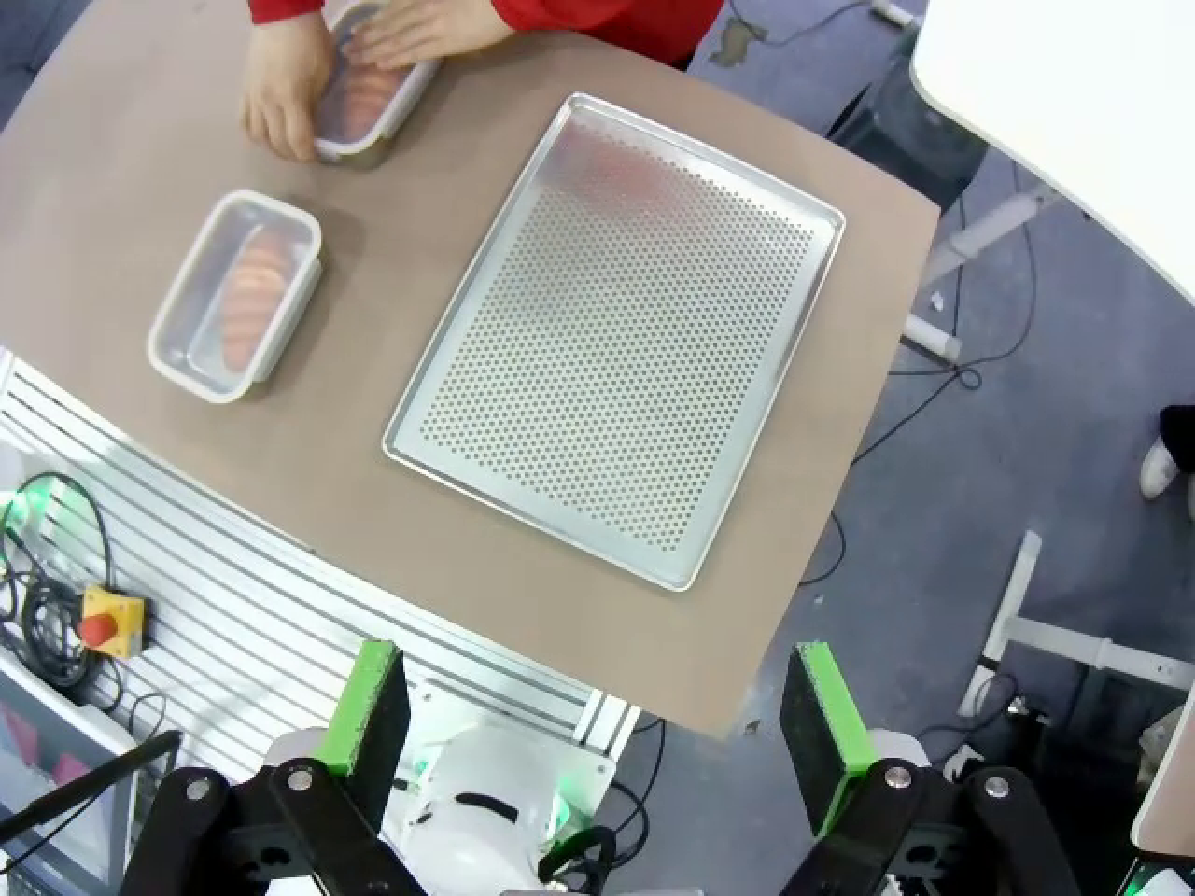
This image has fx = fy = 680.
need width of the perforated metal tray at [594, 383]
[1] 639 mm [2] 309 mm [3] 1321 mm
2
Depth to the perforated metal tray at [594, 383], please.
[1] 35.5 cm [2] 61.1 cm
2
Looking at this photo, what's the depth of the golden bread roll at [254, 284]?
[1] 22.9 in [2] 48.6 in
1
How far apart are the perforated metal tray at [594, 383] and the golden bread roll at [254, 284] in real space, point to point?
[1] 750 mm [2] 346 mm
2
